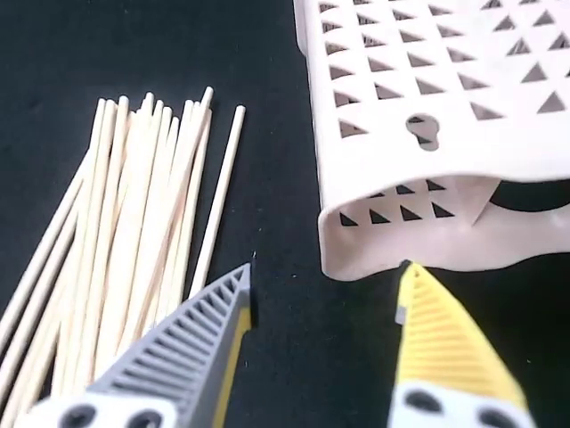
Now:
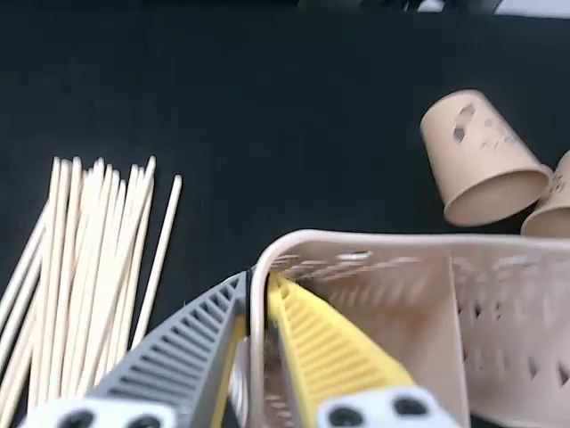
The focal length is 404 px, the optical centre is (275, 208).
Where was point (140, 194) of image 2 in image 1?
[194, 131]
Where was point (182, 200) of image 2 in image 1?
[245, 132]
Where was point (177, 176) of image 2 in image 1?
[239, 108]
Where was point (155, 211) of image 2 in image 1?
[213, 149]
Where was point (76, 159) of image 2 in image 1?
[122, 99]
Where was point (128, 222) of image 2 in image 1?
[181, 161]
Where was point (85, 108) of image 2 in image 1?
[134, 51]
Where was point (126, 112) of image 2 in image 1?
[178, 49]
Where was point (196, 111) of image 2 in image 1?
[259, 36]
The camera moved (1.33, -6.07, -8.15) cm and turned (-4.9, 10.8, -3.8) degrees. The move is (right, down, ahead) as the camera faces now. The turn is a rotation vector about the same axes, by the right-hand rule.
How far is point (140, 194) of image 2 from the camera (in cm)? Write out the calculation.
In image 1: (194, 131)
Lens distortion: small
Corrected for the turn = (194, 131) rotated by (4.9, -10.8, 3.8) degrees = (115, 80)
Parallax in y = 80 - 194 = -114 px
Pixels from centre = 80 - 208 = -128 px
Depth = (focal length × move down - pixels from centre × move ahead) / parallax = (404 × (-6.07) - (-128) × (-8.15)) / (-114) = (-2452.28 - 1043.2) / (-114) = -3495.48 / (-114) = 30.7 cm
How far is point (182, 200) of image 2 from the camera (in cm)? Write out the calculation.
In image 1: (245, 132)
Lens distortion: small
Corrected for the turn = (245, 132) rotated by (4.9, -10.8, 3.8) degrees = (172, 88)
Parallax in y = 88 - 200 = -112 px
Pixels from centre = 88 - 208 = -120 px
Depth = (focal length × move down - pixels from centre × move ahead) / parallax = (404 × (-6.07) - (-120) × (-8.15)) / (-112) = (-2452.28 - 978) / (-112) = -3430.28 / (-112) = 30.6 cm
